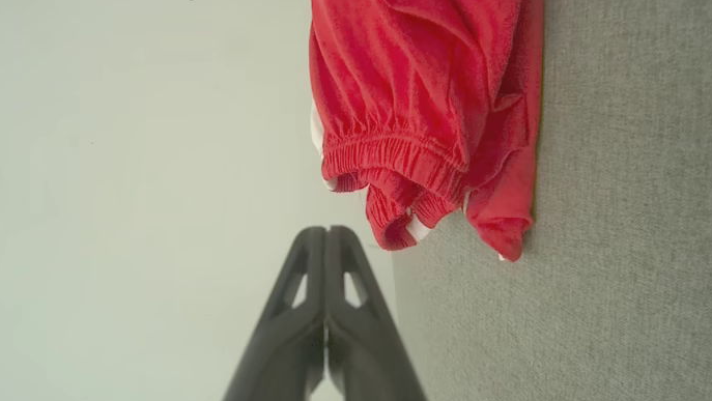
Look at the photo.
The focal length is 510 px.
In this photo, of the garment at (424,22) and the point at (206,375), the one closer to the camera is the garment at (424,22).
From the point at (444,79) to the garment at (424,22) it is 2.3 cm.
Relative to the point at (643,43), the point at (505,124) is further back by 4.5 cm.
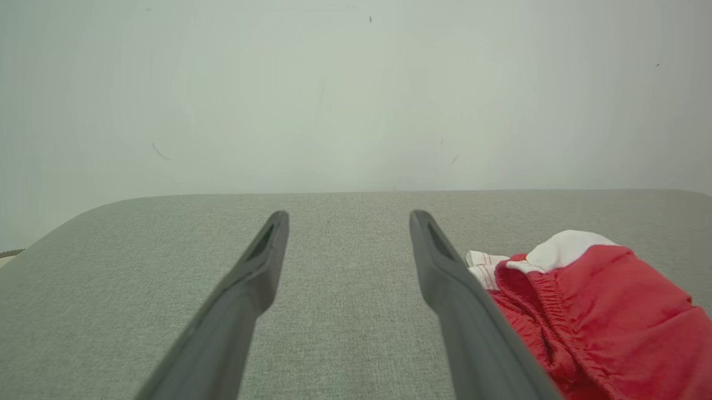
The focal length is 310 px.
In this photo, of the folded garment at (619,323) and the point at (249,200), the one closer to the camera is the folded garment at (619,323).
From the folded garment at (619,323) to the point at (414,161) it is 40.6 cm.
Relative to the point at (202,221), the point at (567,6) is further back by 12.7 cm.
